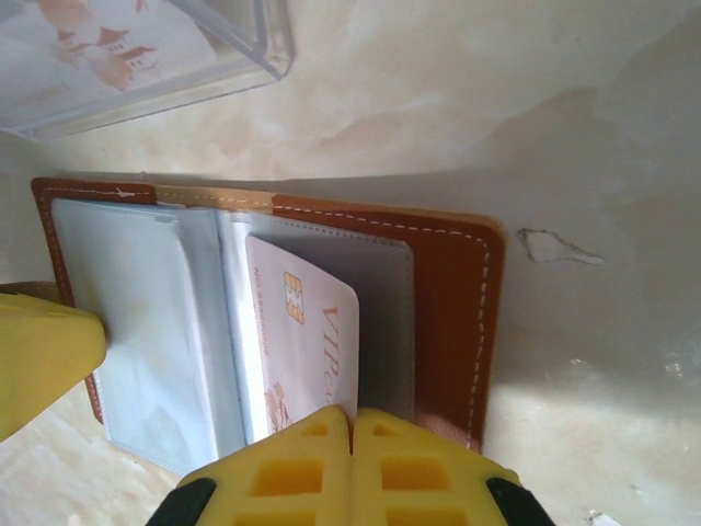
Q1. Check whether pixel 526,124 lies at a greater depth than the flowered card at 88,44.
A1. no

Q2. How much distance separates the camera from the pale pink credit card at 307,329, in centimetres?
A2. Roughly 10.3 centimetres.

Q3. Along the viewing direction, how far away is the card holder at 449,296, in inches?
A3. That's 3.8 inches.

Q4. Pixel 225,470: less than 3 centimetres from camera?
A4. no

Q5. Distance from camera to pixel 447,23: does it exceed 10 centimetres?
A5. no

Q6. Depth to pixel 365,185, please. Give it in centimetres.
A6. The depth is 10.2 centimetres.

